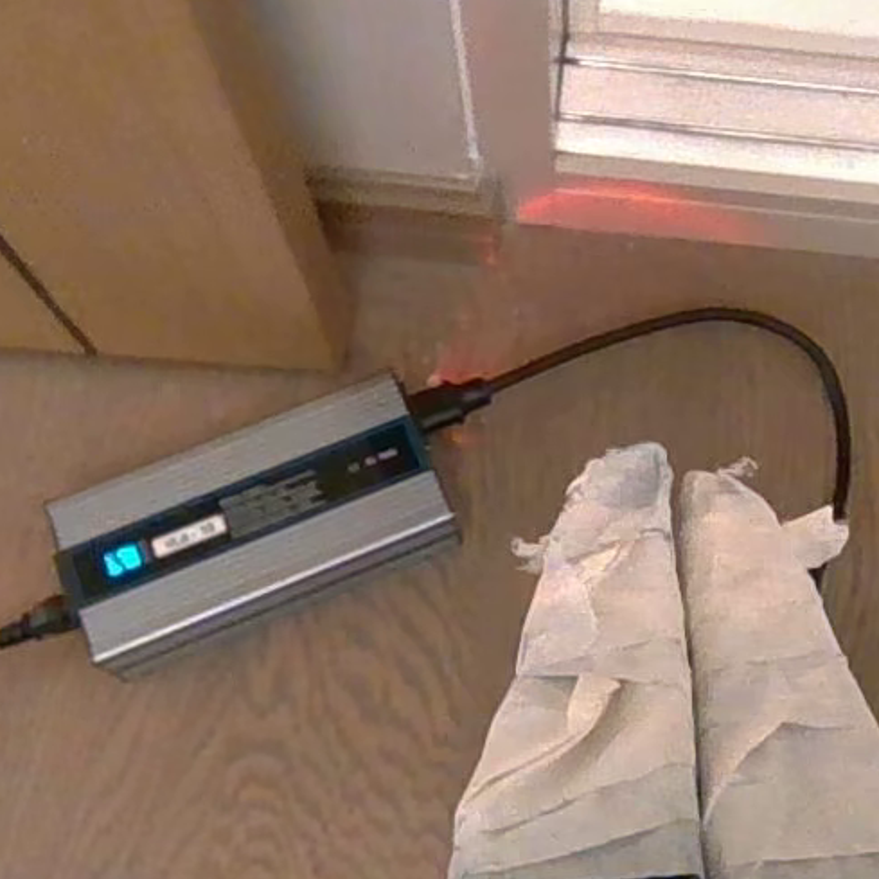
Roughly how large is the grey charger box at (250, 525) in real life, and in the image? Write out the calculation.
True span ≈ 22.6 cm
Edges: (69, 596), (427, 456)
Span in the image = √((427 - 69)² + (596 - 456)²) = 384 px
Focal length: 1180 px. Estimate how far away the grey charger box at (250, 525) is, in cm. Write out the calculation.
Depth = focal length · true span / span in the image = 1180 · 22.6 / 384 = 69.4 cm
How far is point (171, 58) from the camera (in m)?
0.486
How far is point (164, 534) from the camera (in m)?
0.703
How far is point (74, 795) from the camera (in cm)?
71.7
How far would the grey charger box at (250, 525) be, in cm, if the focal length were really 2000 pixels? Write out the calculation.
Depth = focal length · true span / span in the image = 2000 · 22.6 / 384 = 117.7 cm
